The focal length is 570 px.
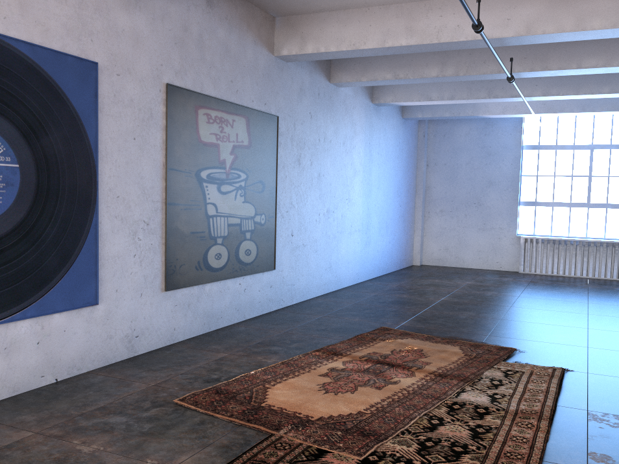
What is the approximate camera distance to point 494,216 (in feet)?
44.8

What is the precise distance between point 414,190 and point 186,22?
29.5ft

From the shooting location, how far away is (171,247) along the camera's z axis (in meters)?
6.06

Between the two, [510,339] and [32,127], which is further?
[510,339]

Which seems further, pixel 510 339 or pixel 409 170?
pixel 409 170

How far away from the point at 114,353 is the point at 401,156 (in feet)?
29.6

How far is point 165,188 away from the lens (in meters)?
5.96

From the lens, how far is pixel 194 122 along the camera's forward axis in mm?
6312

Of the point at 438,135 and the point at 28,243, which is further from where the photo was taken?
the point at 438,135

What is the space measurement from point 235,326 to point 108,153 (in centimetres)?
271

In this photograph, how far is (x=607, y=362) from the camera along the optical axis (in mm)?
5687

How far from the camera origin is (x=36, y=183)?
461cm

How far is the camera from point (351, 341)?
6.28 meters

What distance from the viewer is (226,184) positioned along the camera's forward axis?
6884mm

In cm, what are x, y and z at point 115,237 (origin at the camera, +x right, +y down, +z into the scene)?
(-178, 5, 537)

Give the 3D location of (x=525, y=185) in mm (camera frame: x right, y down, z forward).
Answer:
(5116, -1103, 13413)

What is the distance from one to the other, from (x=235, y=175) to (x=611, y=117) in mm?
9594

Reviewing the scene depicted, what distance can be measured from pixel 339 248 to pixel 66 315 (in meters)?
5.78

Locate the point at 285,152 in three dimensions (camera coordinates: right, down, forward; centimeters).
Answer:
(-34, -112, 816)

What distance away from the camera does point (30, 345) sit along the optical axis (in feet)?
15.2

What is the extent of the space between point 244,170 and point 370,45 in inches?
86.5

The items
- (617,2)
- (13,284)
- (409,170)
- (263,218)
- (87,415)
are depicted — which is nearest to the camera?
(87,415)

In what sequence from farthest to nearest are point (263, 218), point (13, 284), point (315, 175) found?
point (315, 175)
point (263, 218)
point (13, 284)
